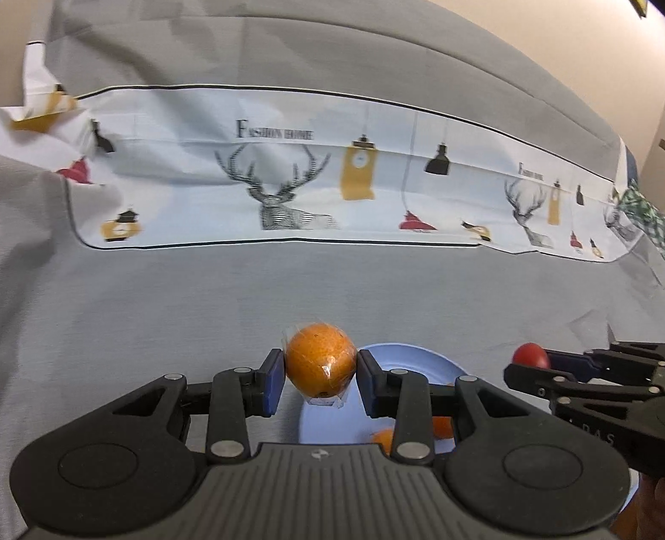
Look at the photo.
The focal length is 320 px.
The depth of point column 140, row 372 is 24 cm.
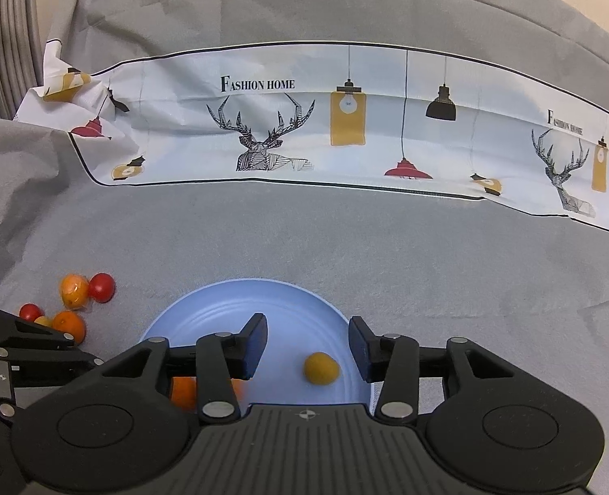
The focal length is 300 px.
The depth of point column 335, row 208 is 40 cm.
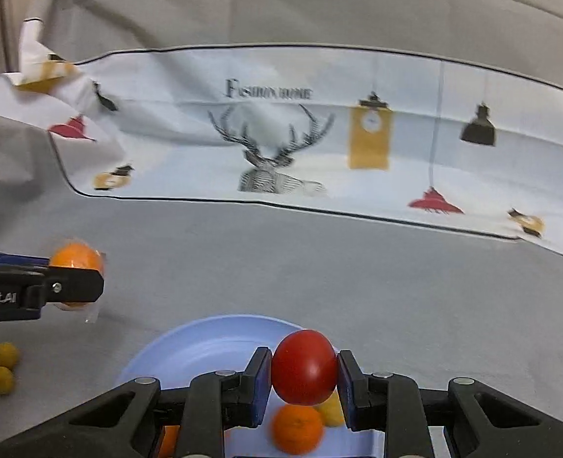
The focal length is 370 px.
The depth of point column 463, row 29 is 44 cm.
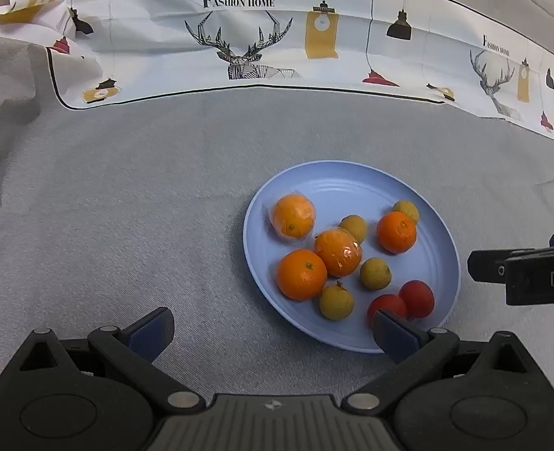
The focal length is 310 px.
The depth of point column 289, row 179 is 30 cm.
